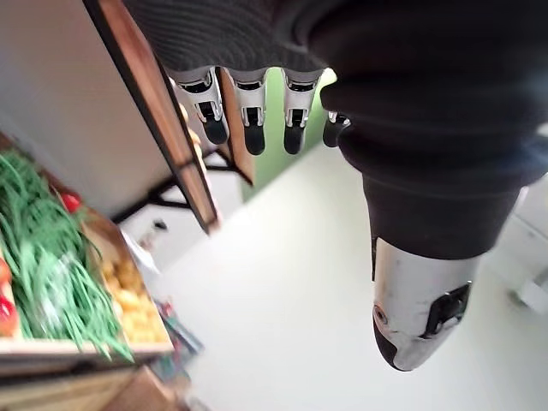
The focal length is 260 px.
Question: distance from camera to point 400,307?
Answer: 102 mm

Question: How far does the camera sit from point 25,199?
Answer: 530 mm

Question: Where along the depth axis is point 423,113, counting from the camera?
Answer: 53 mm

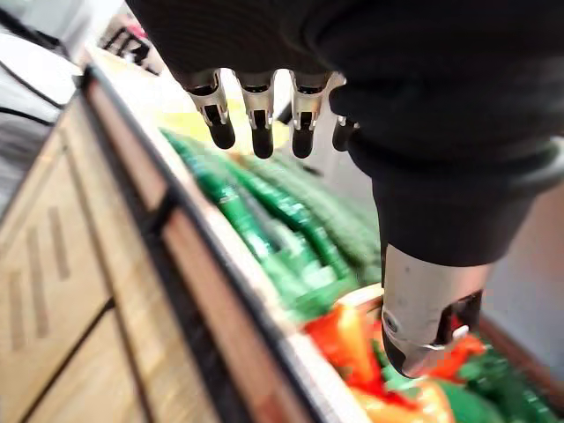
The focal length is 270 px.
Question: distance from camera to point 349,149?
Answer: 73 mm

Question: How far does the camera sit from point 523,163?
Answer: 54 mm

Question: Where along the depth axis is point 501,233, counting from the camera?
Answer: 66 mm

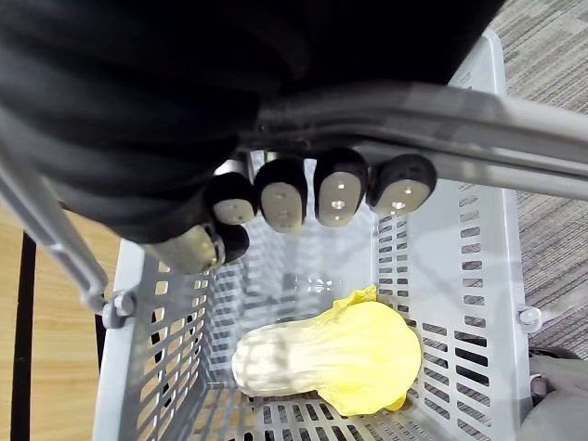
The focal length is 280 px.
Question: distance from camera to point 23,213?
Answer: 75 mm

Question: How far does the camera sit from point 503,139?
Answer: 80 mm

Question: Where along the depth axis is point 583,120, counting from the camera?
Answer: 77 mm

